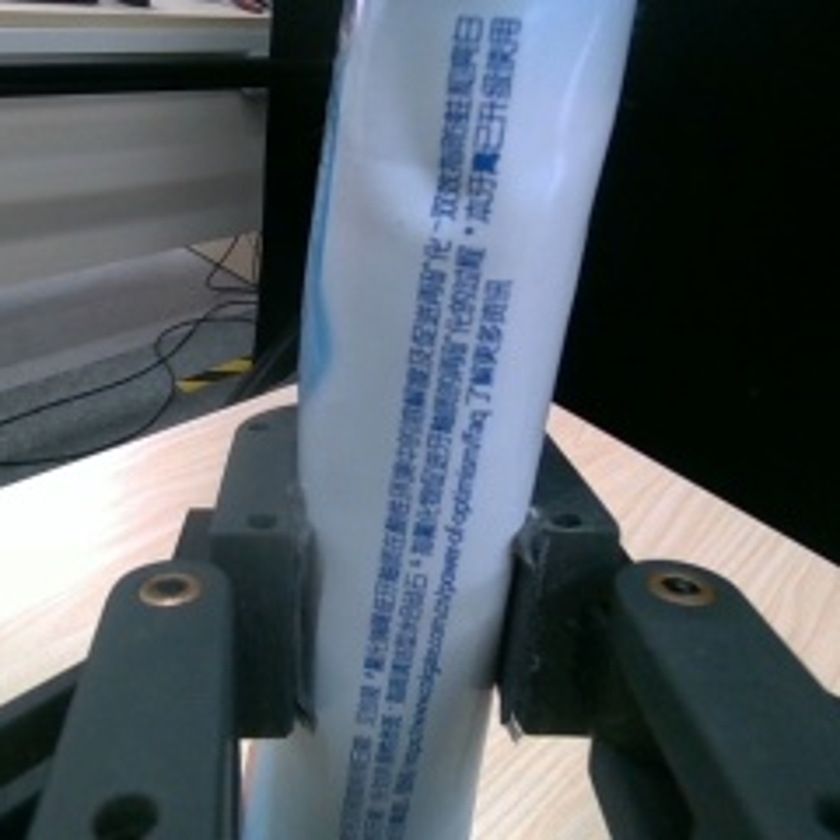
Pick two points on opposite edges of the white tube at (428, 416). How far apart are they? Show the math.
Physical span ≈ 2.5 cm
Endpoints: (303, 394), (541, 437)
Span in the image = √((541 - 303)² + (437 - 394)²) = 242 px
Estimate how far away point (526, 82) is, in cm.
6.3
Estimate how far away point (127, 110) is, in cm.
157.2
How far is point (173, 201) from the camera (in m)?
1.79
